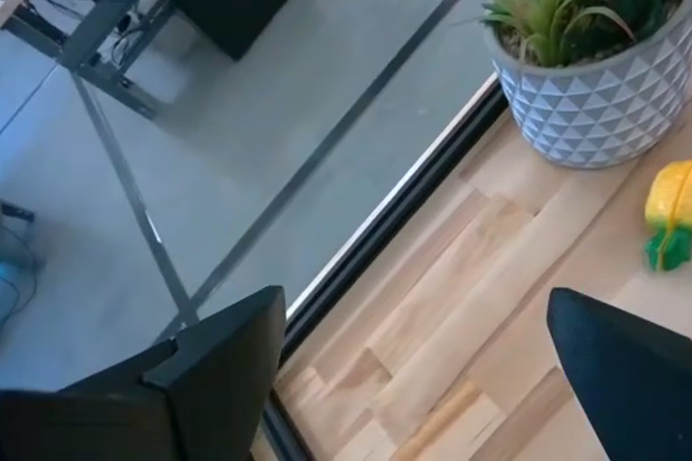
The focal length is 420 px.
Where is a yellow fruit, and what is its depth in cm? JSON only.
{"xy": [691, 200], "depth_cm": 27.3}
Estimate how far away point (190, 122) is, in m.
2.428
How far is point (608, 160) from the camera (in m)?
0.334
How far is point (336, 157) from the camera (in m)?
1.733
